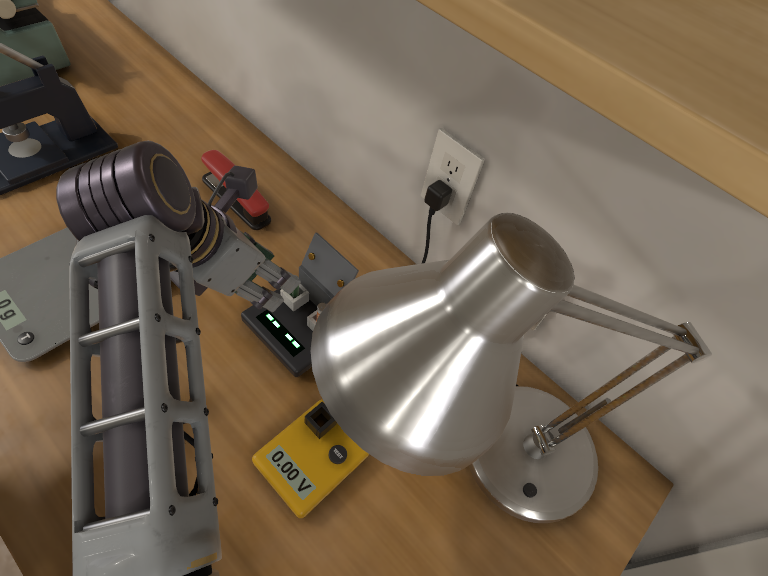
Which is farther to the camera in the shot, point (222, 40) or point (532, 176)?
point (222, 40)

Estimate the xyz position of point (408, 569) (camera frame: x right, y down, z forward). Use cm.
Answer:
(2.7, 30.8, 55.5)

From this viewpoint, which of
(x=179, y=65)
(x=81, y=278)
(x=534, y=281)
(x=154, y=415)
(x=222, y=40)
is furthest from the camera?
(x=179, y=65)

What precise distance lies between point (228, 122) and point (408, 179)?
16.59 inches

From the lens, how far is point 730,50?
227 millimetres

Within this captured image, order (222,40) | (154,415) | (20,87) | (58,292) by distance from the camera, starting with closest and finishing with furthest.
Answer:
(154,415) < (58,292) < (20,87) < (222,40)

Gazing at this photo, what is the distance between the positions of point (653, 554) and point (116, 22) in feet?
4.595

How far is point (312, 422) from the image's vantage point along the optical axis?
1.933 ft

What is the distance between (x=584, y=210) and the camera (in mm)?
532

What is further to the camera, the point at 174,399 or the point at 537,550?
the point at 537,550

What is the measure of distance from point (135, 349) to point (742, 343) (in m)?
0.530

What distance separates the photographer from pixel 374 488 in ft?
1.964

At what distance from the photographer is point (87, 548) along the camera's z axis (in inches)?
11.35

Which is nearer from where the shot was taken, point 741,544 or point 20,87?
point 741,544

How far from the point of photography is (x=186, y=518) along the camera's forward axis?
0.303m

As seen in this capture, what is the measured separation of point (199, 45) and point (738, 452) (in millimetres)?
1031

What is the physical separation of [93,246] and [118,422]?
0.126 m

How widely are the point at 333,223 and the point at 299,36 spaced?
27.6cm

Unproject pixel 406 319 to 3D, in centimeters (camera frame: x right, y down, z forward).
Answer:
(1.2, 1.6, 26.4)

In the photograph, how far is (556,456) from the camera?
24.81 inches

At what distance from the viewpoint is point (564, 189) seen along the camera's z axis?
0.536 m

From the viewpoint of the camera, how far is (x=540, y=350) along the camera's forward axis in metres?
0.703

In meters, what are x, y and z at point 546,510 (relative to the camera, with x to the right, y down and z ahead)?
(0.190, 0.261, 0.594)
